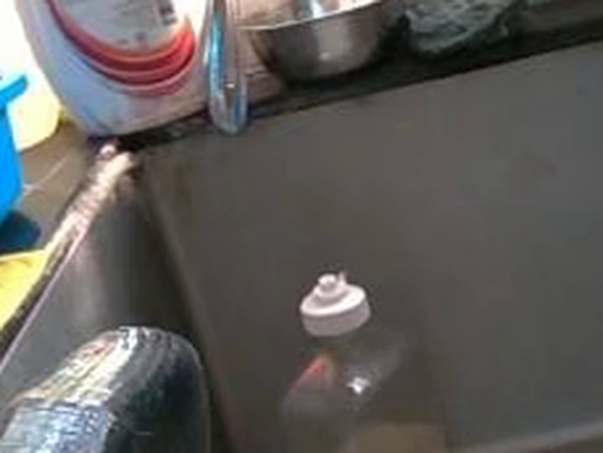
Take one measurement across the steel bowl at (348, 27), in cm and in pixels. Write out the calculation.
Real span: about 7.3 cm
Endpoints: (256, 51), (402, 14)
Span in the image = sqrt((402 - 256)^2 + (51 - 14)^2) = 151 px
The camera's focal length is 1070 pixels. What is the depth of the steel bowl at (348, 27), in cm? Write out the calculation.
Distance = focal length * real span / span in the image = 1070 * 7.3 / 151 = 51.7 cm
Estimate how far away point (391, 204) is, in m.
0.538
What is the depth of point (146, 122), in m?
0.515
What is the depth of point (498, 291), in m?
0.560
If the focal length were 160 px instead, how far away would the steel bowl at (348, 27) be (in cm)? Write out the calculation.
Distance = focal length * real span / span in the image = 160 * 7.3 / 151 = 7.7 cm
